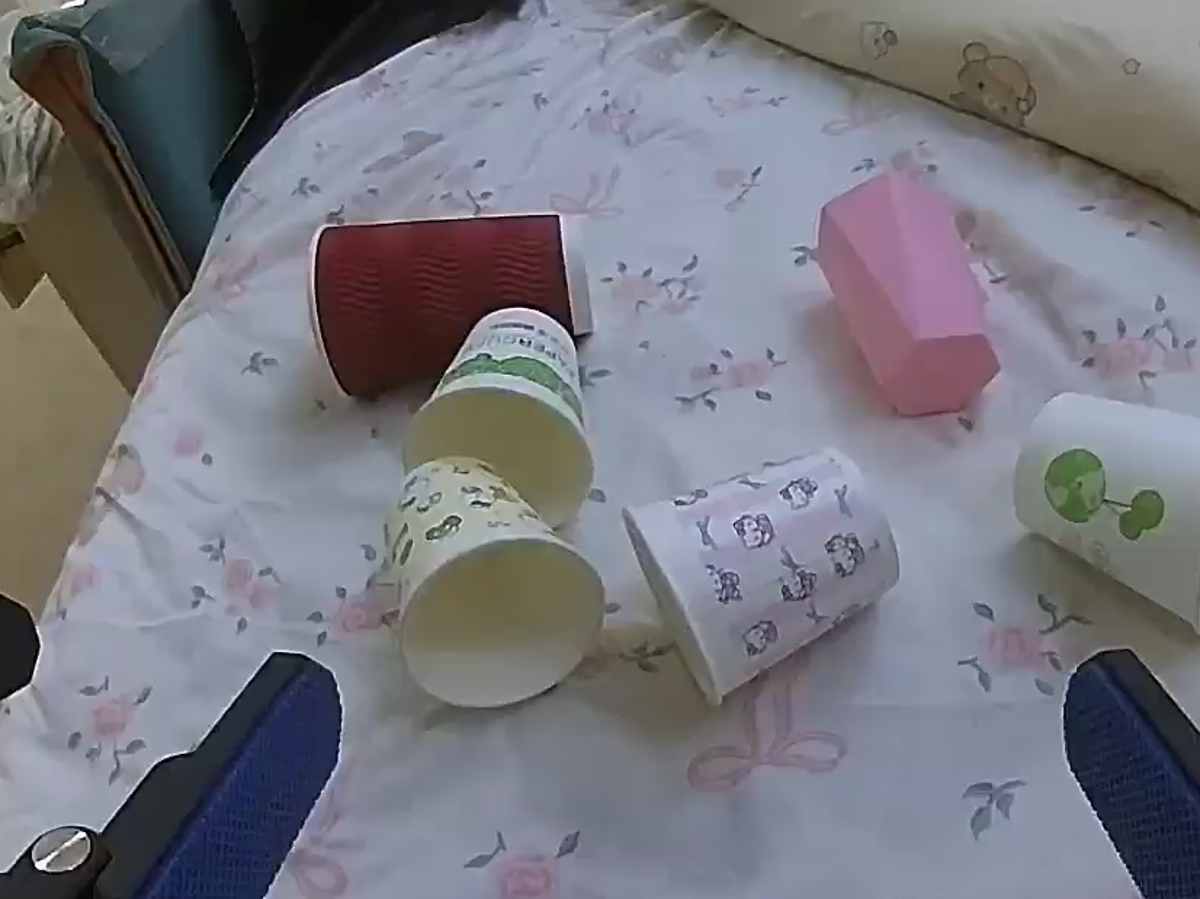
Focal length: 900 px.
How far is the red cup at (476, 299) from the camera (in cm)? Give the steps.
Real size ≈ 13.0 cm
Edges: (311, 313), (588, 291)
Apparent size = √((588 − 311)² + (313 − 291)²) = 278 px
Distance from the camera = focal length × real size / apparent size = 900 × 13.0 / 278 = 42.1 cm
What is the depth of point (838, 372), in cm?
39.4
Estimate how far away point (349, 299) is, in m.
0.384
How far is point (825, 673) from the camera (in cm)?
28.8
